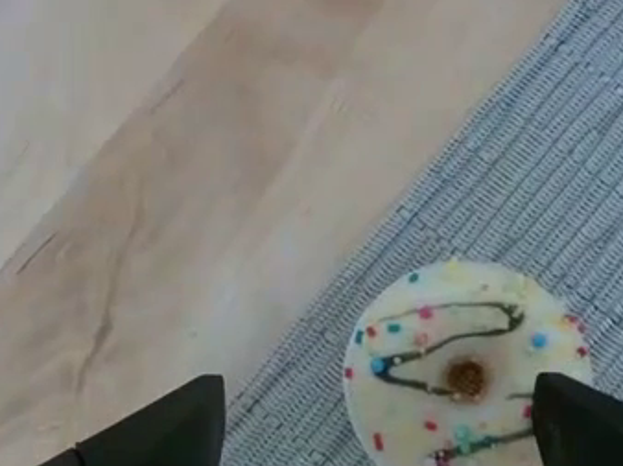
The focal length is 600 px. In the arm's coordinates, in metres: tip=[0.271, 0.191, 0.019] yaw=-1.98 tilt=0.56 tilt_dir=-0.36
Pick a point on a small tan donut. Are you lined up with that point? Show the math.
Small tan donut: pixel (469, 382)
Where the gripper would land: (382, 406)
Gap right in the picture: about 0.016 m
Gap up in the picture: about 0.005 m
Picture right, in the arm's axes = (cos(yaw), sin(yaw)) = (cos(-1.98), sin(-1.98)) = (-0.398, -0.917)
Picture up, in the arm's axes = (-sin(yaw), cos(yaw)) = (0.917, -0.398)
Move = gap right * picture right + gap up * picture up = 0.016 * (-0.398, -0.917) + 0.005 * (0.917, -0.398) = (-0.002, -0.017) m
New position = tip + move = (0.271, 0.191) + (-0.002, -0.017) = (0.269, 0.174) m
Distance to move = sqrt((-0.002)^2 + (-0.017)^2) = 0.017 m
Lined up (within 0.02 m)? 0.017 < 0.02, so yes
